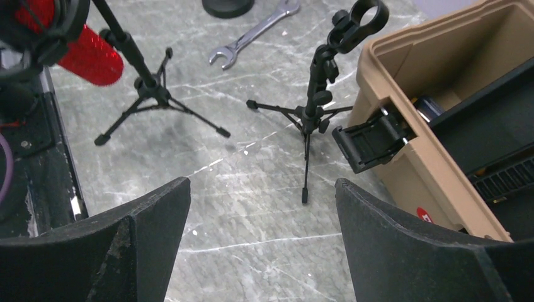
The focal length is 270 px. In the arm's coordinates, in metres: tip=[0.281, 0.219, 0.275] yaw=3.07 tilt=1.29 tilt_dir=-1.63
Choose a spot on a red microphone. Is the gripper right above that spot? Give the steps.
Red microphone: at (88, 56)
Spot straight below the gripper: (273, 237)
Gap right in the picture ≈ -0.132 m
Gap up in the picture ≈ 0.101 m
Picture right, in the arm's axes = (cos(yaw), sin(yaw)) = (cos(3.07), sin(3.07)) = (-0.997, 0.072)
Picture up, in the arm's axes = (-sin(yaw), cos(yaw)) = (-0.072, -0.997)
Move = gap right * picture right + gap up * picture up = -0.132 * (-0.997, 0.072) + 0.101 * (-0.072, -0.997) = (0.124, -0.110) m
Goal = tip + move = (0.281, 0.219) + (0.124, -0.110) = (0.405, 0.109) m
Length of the move = sqrt(0.124^2 + (-0.110)^2) = 0.166 m
Lined up (within 0.02 m)? 0.166 >= 0.02, so no
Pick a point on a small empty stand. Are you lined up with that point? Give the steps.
Small empty stand: at (315, 94)
Spot straight below the gripper: (273, 237)
Gap right in the picture ≈ 0.050 m
Gap up in the picture ≈ 0.135 m
Picture right, in the arm's axes = (cos(yaw), sin(yaw)) = (cos(3.07), sin(3.07)) = (-0.997, 0.072)
Picture up, in the arm's axes = (-sin(yaw), cos(yaw)) = (-0.072, -0.997)
Move = gap right * picture right + gap up * picture up = 0.050 * (-0.997, 0.072) + 0.135 * (-0.072, -0.997) = (-0.060, -0.131) m
Goal = tip + move = (0.281, 0.219) + (-0.060, -0.131) = (0.221, 0.088) m
Length of the move = sqrt((-0.060)^2 + (-0.131)^2) = 0.144 m
Lined up (within 0.02 m)? 0.144 >= 0.02, so no
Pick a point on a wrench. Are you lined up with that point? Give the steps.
Wrench: at (252, 38)
Spot straight below the gripper: (273, 237)
Gap right in the picture ≈ -0.041 m
Gap up in the picture ≈ 0.367 m
Picture right, in the arm's axes = (cos(yaw), sin(yaw)) = (cos(3.07), sin(3.07)) = (-0.997, 0.072)
Picture up, in the arm's axes = (-sin(yaw), cos(yaw)) = (-0.072, -0.997)
Move = gap right * picture right + gap up * picture up = -0.041 * (-0.997, 0.072) + 0.367 * (-0.072, -0.997) = (0.014, -0.369) m
Goal = tip + move = (0.281, 0.219) + (0.014, -0.369) = (0.295, -0.150) m
Length of the move = sqrt(0.014^2 + (-0.369)^2) = 0.369 m
Lined up (within 0.02 m)? 0.369 >= 0.02, so no
